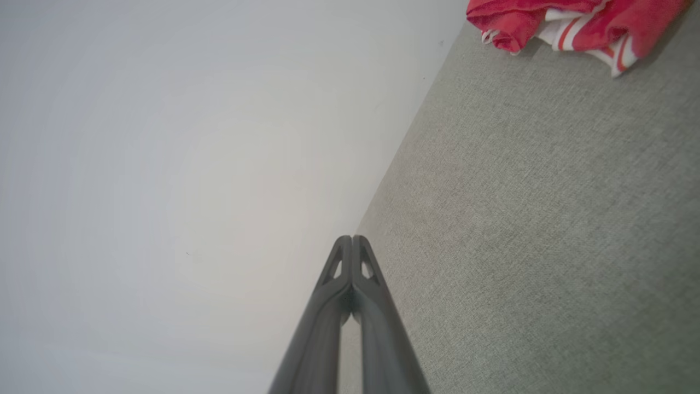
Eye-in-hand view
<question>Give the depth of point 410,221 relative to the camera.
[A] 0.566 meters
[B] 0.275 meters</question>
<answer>B</answer>
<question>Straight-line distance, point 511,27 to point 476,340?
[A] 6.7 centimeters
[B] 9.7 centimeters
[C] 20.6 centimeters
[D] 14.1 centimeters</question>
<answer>C</answer>
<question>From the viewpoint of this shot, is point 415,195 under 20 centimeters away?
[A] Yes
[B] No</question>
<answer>B</answer>
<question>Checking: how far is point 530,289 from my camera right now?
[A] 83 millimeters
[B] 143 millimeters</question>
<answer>B</answer>
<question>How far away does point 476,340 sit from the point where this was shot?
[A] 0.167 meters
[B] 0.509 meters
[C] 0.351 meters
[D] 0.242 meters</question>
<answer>A</answer>
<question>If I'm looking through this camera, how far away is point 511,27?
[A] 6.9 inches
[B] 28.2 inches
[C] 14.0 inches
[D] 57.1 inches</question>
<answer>A</answer>
